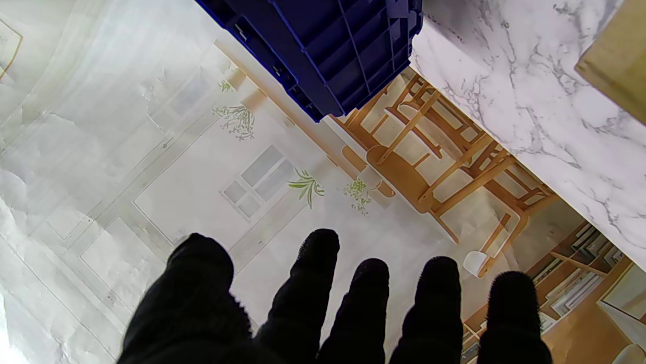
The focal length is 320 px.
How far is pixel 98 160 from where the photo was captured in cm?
71.2

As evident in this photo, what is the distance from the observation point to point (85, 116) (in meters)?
0.723

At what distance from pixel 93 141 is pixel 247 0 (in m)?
0.735

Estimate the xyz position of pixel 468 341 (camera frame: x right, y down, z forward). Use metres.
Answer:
(0.305, 0.332, 0.637)

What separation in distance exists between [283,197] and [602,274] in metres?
0.644

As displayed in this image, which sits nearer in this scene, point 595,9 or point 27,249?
point 595,9

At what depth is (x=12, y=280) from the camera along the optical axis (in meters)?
0.713

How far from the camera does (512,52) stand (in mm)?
250

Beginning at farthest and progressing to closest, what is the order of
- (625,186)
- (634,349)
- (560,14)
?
(634,349), (625,186), (560,14)

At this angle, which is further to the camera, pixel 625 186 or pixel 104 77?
pixel 104 77

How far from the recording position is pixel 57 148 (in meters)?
0.723

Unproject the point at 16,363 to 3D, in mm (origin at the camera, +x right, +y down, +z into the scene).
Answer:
(-687, 405, 710)

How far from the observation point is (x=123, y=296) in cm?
68.2

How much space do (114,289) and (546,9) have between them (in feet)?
2.726

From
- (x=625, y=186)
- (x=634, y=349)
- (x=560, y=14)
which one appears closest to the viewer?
(x=560, y=14)

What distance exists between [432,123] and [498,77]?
366 mm

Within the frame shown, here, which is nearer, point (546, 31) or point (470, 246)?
point (546, 31)

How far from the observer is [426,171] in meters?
0.669

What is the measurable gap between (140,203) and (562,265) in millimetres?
868

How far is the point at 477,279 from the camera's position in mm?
641

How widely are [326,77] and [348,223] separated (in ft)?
1.538

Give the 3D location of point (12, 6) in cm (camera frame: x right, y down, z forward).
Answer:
(-64.7, -36.5, 70.0)

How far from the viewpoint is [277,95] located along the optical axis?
2.311 ft
